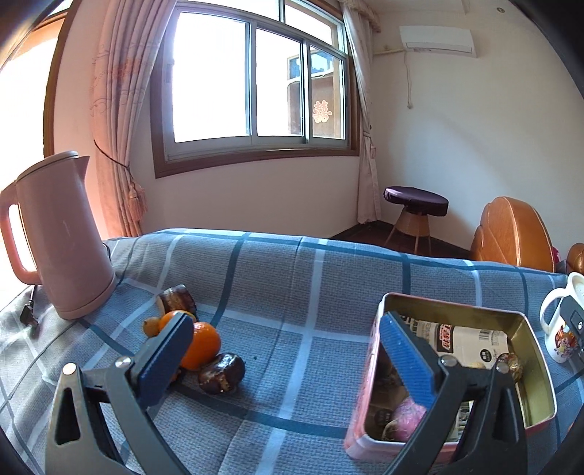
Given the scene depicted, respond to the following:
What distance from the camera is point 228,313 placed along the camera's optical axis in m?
0.244

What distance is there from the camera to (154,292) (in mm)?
272

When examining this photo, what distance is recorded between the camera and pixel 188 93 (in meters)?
0.889

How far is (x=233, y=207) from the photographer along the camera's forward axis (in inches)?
49.05

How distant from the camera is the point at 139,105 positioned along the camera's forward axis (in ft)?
2.007

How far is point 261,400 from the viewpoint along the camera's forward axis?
0.153 meters

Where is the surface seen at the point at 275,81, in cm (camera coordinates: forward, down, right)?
(123.6, -117.6, -7.0)

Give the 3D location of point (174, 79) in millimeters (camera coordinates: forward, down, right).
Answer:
(793, -874, -570)

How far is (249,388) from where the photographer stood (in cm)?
16.4

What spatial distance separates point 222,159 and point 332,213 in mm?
1165

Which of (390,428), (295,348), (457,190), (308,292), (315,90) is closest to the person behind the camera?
(390,428)

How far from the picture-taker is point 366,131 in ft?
6.216

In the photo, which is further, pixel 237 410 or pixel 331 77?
pixel 331 77

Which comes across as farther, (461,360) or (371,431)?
(461,360)

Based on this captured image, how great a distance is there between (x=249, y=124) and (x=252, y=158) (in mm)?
237

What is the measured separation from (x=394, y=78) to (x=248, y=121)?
69.43 inches

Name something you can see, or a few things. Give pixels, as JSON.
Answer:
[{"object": "purple round fruit", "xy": [408, 418]}, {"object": "pink electric kettle", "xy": [58, 237]}, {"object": "metal tin", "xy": [537, 368]}]

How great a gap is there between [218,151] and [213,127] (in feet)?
0.497
